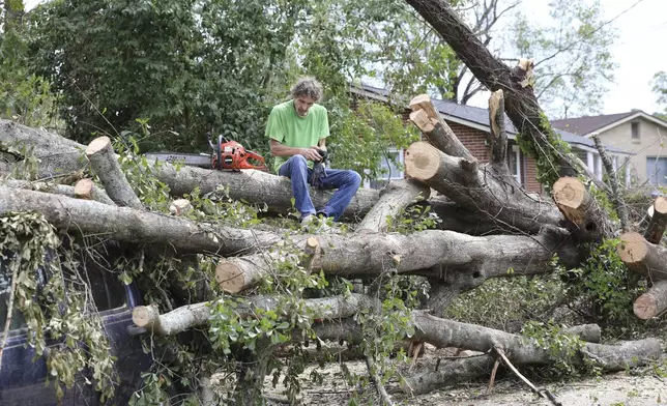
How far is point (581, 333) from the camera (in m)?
8.359
